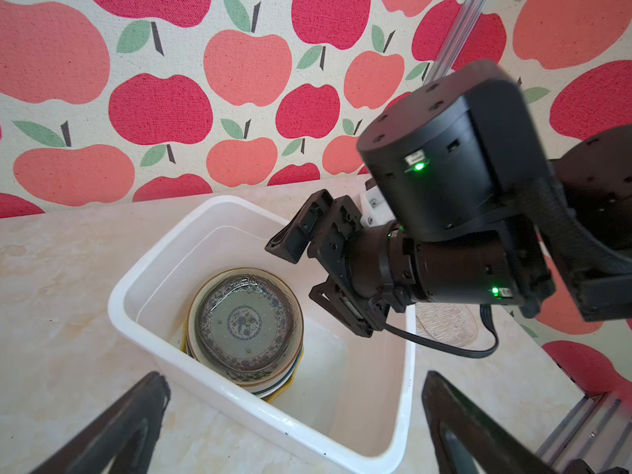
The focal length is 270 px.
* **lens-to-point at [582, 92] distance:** 0.560 meters
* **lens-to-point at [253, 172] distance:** 0.702 meters
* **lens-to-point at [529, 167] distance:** 0.120 meters
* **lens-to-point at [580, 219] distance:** 0.137 meters
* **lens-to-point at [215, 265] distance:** 0.444 meters
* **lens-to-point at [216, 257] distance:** 0.440 meters
